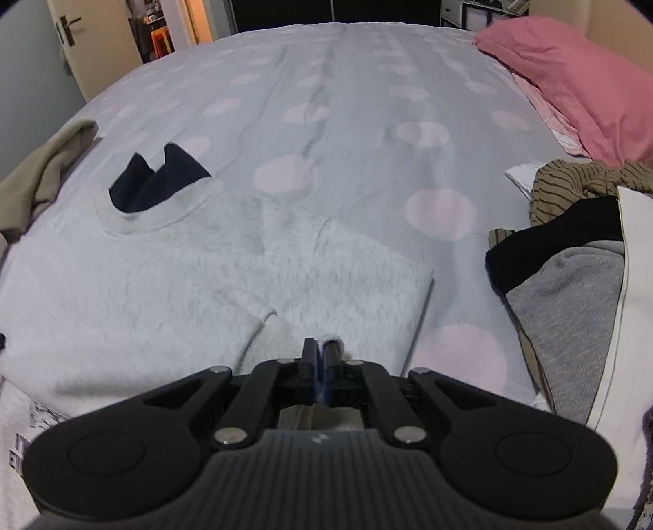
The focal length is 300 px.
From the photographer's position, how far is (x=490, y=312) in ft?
0.676

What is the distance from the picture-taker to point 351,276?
0.208m

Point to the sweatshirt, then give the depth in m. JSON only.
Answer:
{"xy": [143, 285], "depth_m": 0.204}

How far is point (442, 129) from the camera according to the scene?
0.356 meters

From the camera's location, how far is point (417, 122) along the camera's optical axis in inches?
14.40

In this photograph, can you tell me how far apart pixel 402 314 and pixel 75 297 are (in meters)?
0.275

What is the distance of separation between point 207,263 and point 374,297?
12.6cm

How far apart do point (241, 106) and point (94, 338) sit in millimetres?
427

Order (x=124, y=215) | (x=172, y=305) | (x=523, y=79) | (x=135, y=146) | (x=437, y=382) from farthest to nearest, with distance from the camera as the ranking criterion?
1. (x=523, y=79)
2. (x=135, y=146)
3. (x=124, y=215)
4. (x=172, y=305)
5. (x=437, y=382)

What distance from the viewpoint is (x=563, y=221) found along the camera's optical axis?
209 millimetres

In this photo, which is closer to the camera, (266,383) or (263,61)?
(266,383)

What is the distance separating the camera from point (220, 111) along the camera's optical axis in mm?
438

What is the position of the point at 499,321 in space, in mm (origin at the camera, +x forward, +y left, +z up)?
(201, -134, -35)

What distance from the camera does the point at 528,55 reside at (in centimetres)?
43.7

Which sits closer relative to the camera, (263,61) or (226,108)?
(226,108)

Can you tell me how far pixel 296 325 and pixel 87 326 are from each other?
16.3 centimetres

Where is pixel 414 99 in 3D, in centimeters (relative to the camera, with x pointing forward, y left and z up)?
(41.5, -14.7, 28.4)

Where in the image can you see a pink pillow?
(571, 81)

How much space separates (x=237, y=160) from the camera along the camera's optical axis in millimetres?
342
